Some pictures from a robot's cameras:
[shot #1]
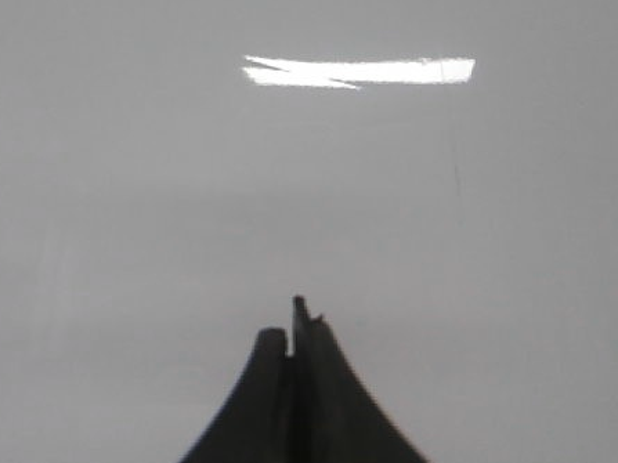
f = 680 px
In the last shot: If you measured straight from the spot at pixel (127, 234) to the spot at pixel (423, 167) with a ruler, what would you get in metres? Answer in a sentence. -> The spot at pixel (423, 167) lies at a distance from the spot at pixel (127, 234) of about 0.151 m.
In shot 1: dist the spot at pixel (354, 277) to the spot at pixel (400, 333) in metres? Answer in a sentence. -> The distance of the spot at pixel (354, 277) from the spot at pixel (400, 333) is about 0.037 m.
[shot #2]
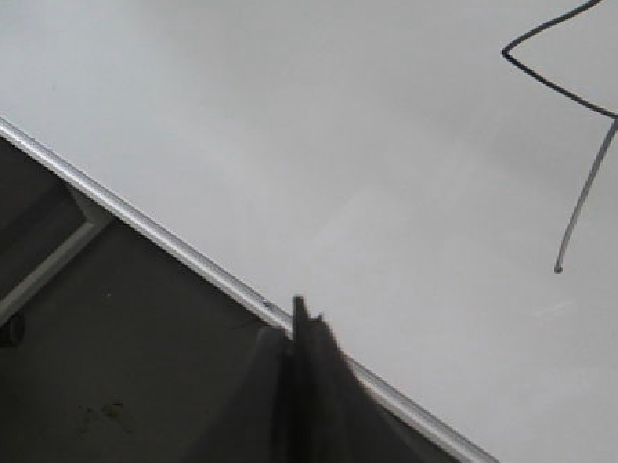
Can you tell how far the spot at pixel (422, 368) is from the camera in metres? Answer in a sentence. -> The spot at pixel (422, 368) has a depth from the camera of 0.446 m.
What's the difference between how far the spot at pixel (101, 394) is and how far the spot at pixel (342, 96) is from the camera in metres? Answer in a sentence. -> The depth of the spot at pixel (101, 394) exceeds that of the spot at pixel (342, 96) by 0.811 m.
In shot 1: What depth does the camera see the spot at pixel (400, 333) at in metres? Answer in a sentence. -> Along the camera's viewing axis, the spot at pixel (400, 333) is 0.346 m out.
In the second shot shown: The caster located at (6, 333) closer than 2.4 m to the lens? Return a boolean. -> true
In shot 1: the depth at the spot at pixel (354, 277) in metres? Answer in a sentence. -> The camera is separated from the spot at pixel (354, 277) by 0.342 m.
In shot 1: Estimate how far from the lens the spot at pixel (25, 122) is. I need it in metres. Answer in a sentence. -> The camera's distance to the spot at pixel (25, 122) comes out to 0.332 m.
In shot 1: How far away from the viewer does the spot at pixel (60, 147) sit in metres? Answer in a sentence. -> The spot at pixel (60, 147) has a depth from the camera of 0.334 m.
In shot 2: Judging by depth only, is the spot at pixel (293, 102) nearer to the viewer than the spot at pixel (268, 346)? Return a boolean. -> false
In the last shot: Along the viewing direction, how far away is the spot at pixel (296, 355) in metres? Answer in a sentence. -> Seen from the camera, the spot at pixel (296, 355) lies at a depth of 0.100 m.
